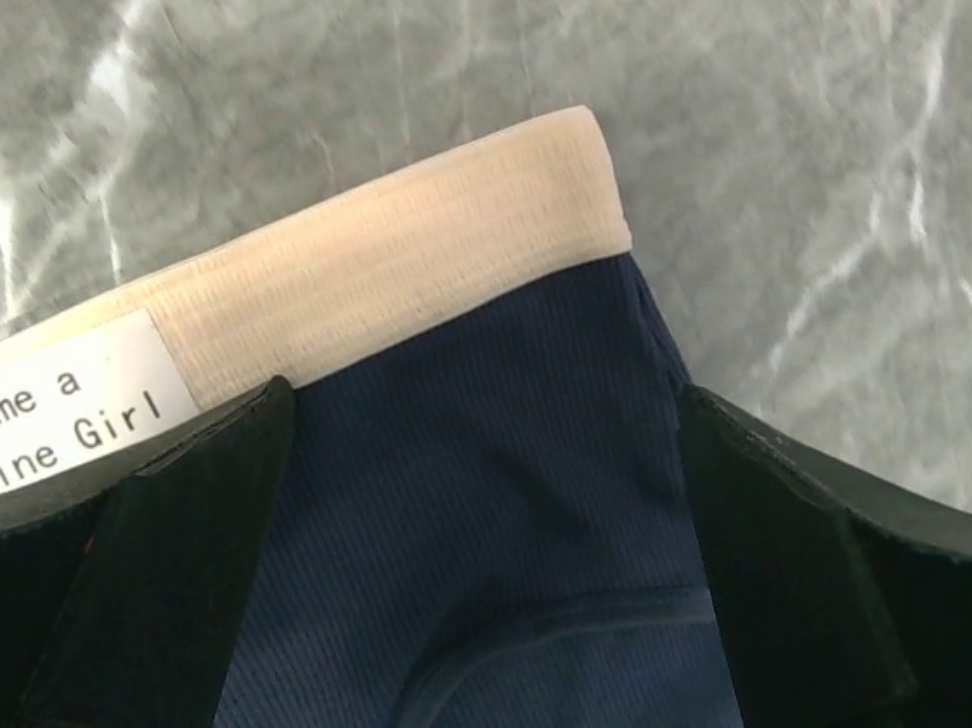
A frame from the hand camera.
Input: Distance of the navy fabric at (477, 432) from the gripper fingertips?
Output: approx 1.4 centimeters
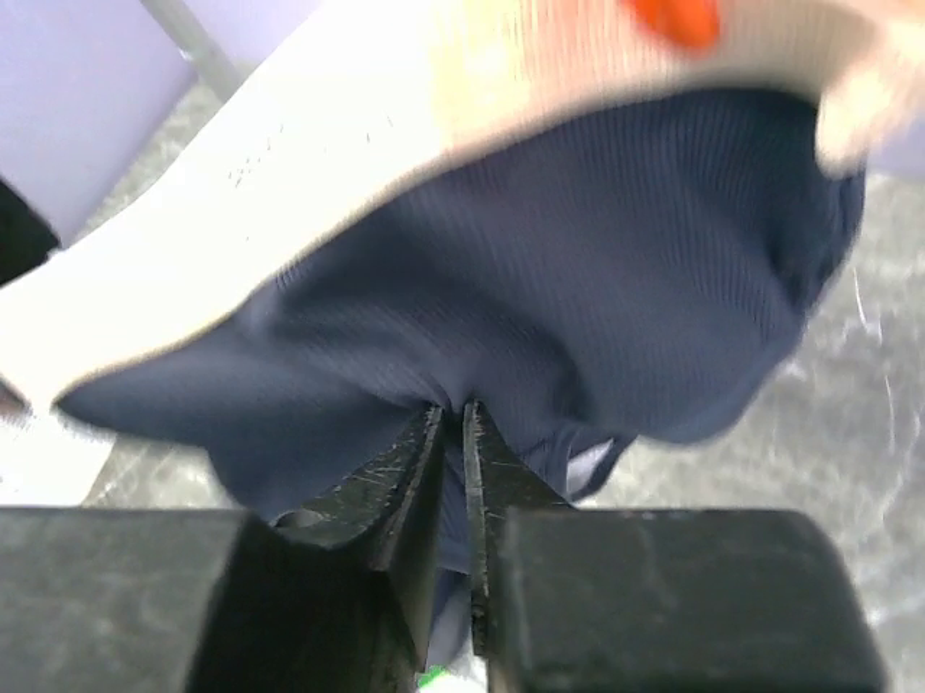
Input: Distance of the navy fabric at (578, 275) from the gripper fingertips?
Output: approx 4.8 centimeters
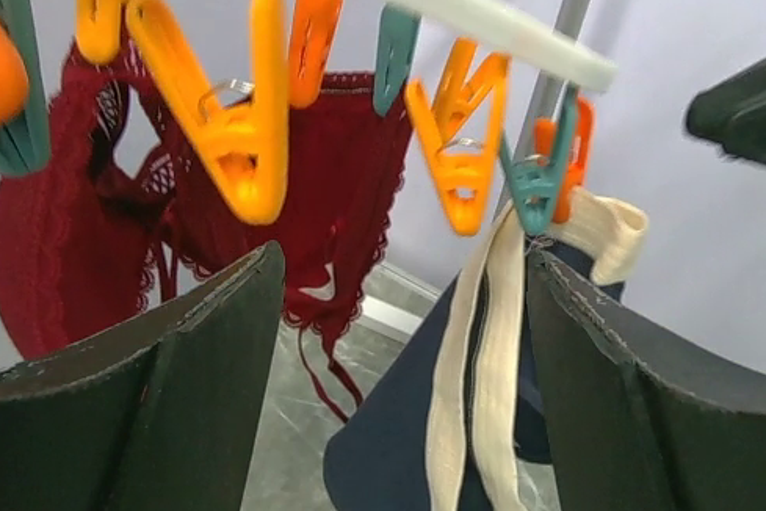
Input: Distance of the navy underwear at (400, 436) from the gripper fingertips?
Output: approx 22.8 centimeters
